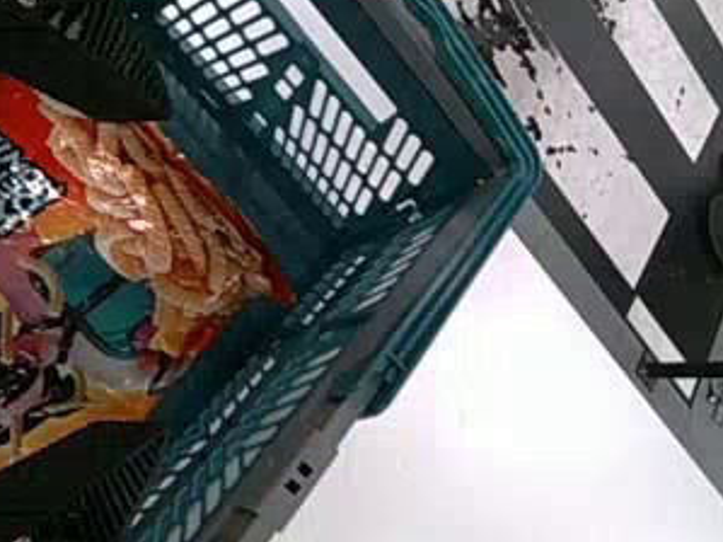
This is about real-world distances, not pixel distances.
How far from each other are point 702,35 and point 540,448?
102.43 inches

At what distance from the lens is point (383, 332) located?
171mm

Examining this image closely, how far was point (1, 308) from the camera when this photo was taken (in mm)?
196

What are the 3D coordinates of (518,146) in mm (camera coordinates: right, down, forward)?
(61, -48, 202)

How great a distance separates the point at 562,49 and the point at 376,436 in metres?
1.78

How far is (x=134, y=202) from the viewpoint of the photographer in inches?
9.05

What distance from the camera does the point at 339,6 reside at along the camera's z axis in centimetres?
20.4

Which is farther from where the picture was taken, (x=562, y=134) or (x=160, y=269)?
(x=562, y=134)

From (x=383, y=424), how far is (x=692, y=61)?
2522 millimetres

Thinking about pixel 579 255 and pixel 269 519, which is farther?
pixel 579 255

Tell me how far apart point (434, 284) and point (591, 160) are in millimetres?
1746

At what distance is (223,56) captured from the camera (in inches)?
10.86

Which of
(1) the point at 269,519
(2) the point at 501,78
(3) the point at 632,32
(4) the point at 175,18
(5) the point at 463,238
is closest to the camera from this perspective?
(1) the point at 269,519

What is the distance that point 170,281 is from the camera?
0.762 feet

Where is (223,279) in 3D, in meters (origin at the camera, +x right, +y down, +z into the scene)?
(-0.065, 0.004, 0.248)

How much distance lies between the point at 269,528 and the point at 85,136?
0.18 m

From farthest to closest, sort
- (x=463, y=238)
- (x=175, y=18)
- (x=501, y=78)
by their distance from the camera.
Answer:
(x=501, y=78) → (x=175, y=18) → (x=463, y=238)

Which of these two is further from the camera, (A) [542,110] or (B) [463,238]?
(A) [542,110]

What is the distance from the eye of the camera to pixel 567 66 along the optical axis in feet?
5.70

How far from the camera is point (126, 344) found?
0.22 m

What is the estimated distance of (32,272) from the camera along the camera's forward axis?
20.3 centimetres

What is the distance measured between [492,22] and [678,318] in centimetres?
119.4

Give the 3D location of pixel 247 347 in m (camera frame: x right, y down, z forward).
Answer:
(-0.062, 0.042, 0.289)
